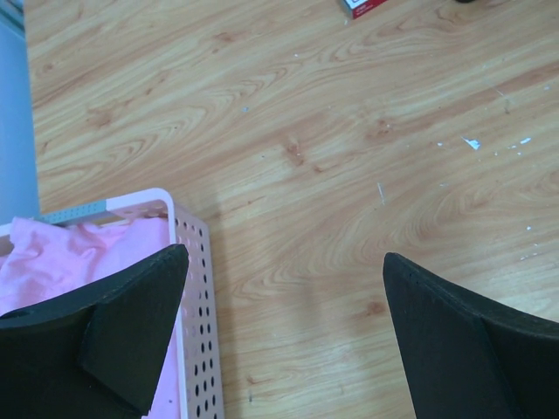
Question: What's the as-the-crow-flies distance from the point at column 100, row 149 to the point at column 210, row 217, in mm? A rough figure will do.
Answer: roughly 181 mm

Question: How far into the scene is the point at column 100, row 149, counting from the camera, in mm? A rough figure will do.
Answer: roughly 420 mm

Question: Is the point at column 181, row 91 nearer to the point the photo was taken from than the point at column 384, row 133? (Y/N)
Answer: N

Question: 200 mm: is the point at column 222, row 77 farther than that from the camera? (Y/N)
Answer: Y

